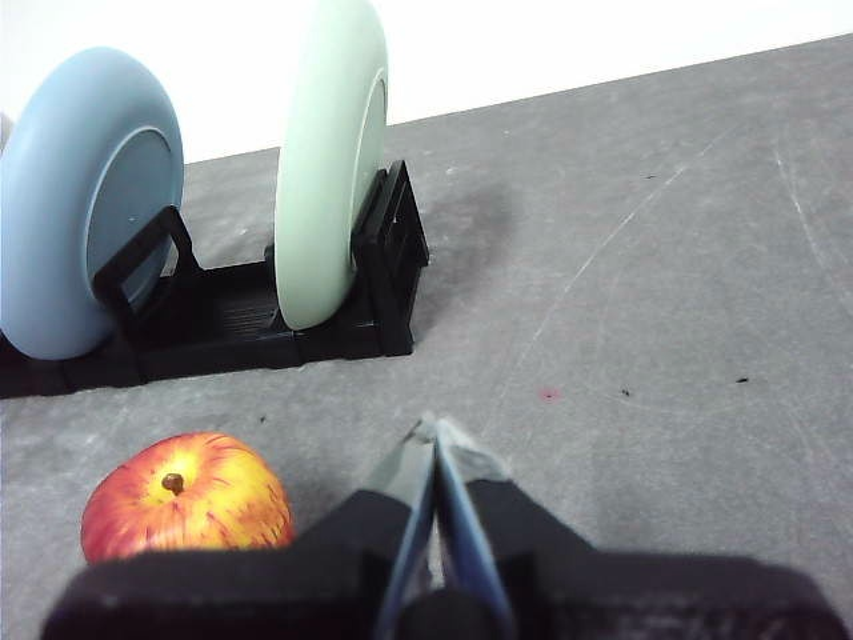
Report the horizontal and vertical correction that brings the gripper in line with the plate seen at x=93, y=159. Give it in centimeters. Tell me briefly.
Just 18.2 cm to the left and 3.5 cm up.
Does the apple seen at x=193, y=492 sit on the left-hand side of the gripper in this picture? (yes/no)
yes
In the eye-in-hand camera, how far vertically is the apple seen at x=193, y=492 from the gripper's approach line? Give it in centimeters. Answer in a sentence.
Jog 6.1 cm down.
